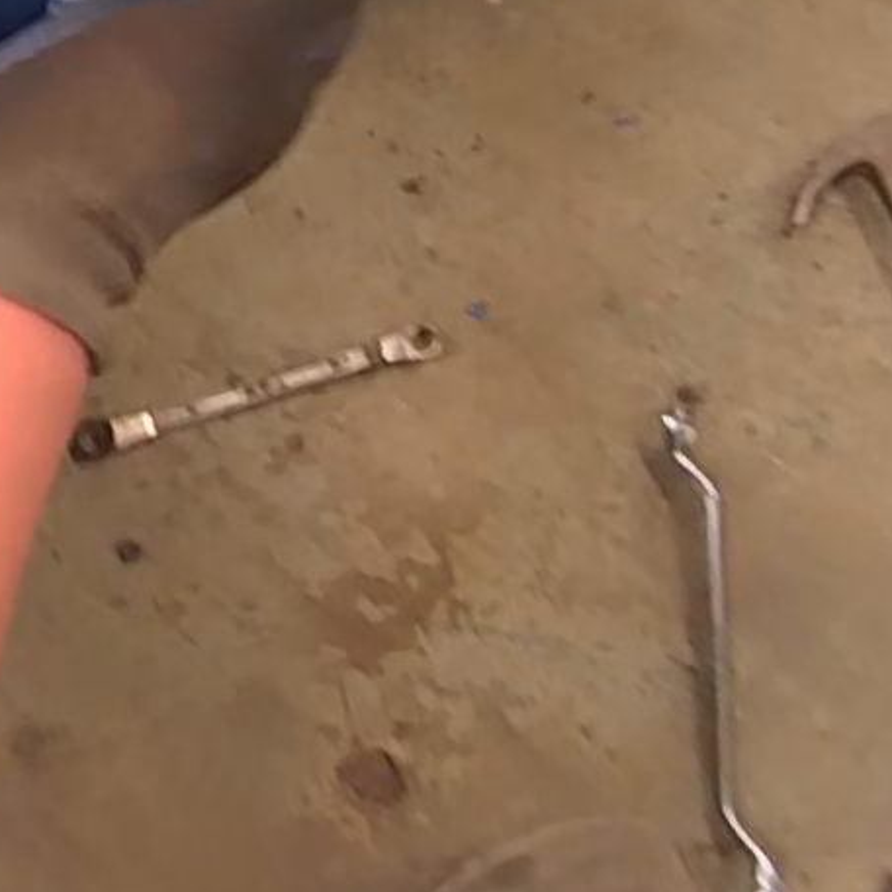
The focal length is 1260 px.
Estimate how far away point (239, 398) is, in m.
0.658
